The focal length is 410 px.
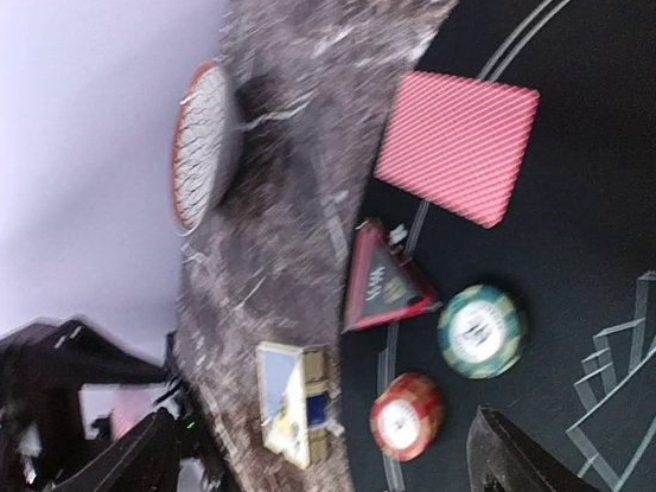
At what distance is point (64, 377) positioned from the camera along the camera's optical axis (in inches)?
6.82

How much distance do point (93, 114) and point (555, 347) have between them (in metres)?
0.588

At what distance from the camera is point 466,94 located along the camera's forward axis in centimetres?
18.6

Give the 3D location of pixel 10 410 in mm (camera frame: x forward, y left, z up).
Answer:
(164, 174, -93)

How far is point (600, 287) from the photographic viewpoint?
0.436ft

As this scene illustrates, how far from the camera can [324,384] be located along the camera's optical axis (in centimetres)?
28.3

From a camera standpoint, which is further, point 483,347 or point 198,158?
point 198,158

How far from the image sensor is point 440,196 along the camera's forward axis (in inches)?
7.89

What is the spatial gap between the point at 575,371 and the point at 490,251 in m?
0.067

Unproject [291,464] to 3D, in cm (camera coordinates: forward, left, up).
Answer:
(32.4, 3.2, -19.3)

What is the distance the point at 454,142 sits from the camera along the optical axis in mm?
193

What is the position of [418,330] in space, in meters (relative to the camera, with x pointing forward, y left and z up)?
(0.212, -0.048, -0.045)

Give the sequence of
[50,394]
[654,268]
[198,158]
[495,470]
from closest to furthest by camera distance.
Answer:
1. [495,470]
2. [654,268]
3. [50,394]
4. [198,158]

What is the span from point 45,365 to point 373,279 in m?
0.188

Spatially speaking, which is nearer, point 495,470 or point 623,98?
point 495,470

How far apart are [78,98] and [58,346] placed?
437 millimetres

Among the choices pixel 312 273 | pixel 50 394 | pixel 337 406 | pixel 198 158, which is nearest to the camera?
pixel 50 394

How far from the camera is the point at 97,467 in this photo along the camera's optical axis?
0.063 metres

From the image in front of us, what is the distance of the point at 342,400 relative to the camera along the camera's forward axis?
26.3cm

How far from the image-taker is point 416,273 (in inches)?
8.35

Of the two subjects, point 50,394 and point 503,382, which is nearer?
point 503,382

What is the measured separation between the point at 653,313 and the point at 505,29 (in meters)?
0.142

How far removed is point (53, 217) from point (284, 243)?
401 mm
